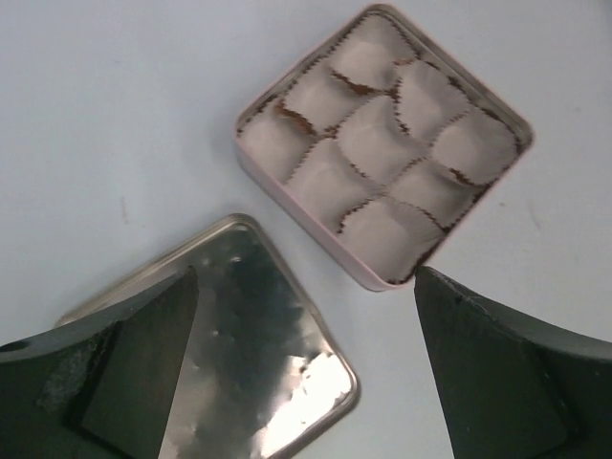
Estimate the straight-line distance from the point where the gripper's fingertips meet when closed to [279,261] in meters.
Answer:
0.16

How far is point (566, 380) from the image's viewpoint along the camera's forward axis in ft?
0.20

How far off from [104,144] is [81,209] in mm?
61

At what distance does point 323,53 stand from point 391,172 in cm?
11.8

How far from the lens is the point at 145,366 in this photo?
10.3 centimetres

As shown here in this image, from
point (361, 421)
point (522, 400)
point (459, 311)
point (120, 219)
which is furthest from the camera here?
point (120, 219)

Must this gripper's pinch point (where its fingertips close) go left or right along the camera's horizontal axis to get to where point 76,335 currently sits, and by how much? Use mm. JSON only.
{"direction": "left", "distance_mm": 50}

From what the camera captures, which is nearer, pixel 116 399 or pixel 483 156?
pixel 116 399

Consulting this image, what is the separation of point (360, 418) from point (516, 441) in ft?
0.78

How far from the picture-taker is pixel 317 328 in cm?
30.3

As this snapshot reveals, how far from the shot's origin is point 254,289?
305 millimetres

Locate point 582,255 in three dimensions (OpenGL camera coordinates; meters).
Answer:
(0.247, -0.021, -0.333)

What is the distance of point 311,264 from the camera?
31.6 cm

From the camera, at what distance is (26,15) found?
13.65 inches

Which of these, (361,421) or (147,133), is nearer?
(361,421)

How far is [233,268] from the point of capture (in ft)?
1.01

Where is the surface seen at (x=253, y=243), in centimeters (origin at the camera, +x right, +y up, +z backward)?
(-4.6, -0.9, -31.2)

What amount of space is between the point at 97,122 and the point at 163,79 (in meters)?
0.07

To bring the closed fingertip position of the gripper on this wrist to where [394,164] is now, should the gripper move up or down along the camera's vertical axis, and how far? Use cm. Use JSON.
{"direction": "up", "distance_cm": 7.6}

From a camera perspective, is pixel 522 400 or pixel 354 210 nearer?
pixel 522 400

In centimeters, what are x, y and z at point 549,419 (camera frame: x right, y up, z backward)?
(4.3, -3.3, -6.6)

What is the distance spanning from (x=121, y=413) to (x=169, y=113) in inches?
11.79

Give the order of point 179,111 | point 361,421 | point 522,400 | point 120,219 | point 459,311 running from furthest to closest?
point 179,111 → point 120,219 → point 361,421 → point 459,311 → point 522,400

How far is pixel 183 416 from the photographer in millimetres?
282

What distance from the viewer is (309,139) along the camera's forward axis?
318 mm

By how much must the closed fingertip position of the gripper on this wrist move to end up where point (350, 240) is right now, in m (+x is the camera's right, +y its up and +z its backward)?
(0.036, 0.011, -0.163)

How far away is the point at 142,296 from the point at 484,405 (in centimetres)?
9.8
